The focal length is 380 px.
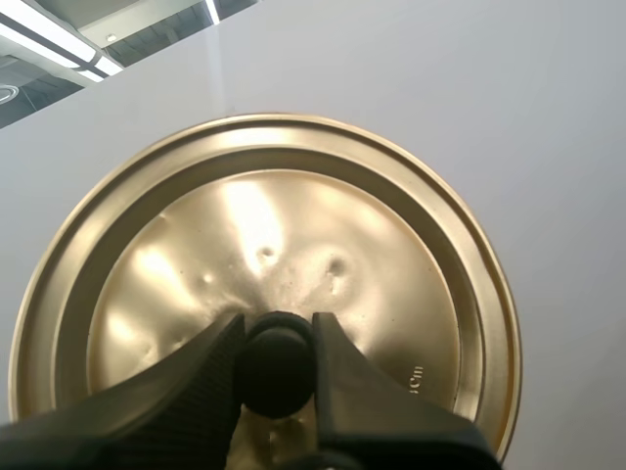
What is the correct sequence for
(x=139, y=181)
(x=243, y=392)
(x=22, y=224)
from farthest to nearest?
1. (x=22, y=224)
2. (x=139, y=181)
3. (x=243, y=392)

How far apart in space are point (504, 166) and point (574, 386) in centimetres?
26.8

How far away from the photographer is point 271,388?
0.11m

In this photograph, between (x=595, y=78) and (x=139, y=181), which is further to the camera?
(x=595, y=78)

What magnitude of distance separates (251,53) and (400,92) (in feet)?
0.55

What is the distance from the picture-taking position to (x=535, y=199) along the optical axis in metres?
0.39

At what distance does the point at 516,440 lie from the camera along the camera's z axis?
1.436 feet

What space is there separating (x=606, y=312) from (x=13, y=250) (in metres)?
0.63

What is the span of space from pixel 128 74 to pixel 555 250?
49.2cm

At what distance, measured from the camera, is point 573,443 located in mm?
450

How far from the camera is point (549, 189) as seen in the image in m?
0.40

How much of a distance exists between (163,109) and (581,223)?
17.95 inches

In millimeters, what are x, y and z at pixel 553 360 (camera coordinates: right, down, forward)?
(262, 142, 422)

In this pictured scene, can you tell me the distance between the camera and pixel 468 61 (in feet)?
1.36

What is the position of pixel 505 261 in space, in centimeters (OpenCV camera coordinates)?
(19.2, 2.9, 39.3)

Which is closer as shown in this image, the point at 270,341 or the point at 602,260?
the point at 270,341

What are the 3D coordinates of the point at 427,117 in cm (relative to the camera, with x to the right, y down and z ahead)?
(11.5, -12.4, 40.4)

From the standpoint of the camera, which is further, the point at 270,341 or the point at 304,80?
the point at 304,80

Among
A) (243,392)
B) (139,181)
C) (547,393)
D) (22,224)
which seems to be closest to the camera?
(243,392)

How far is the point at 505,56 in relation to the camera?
41.6 cm

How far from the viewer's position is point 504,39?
419mm

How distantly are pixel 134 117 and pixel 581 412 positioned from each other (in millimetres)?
604

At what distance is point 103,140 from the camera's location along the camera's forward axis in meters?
0.39
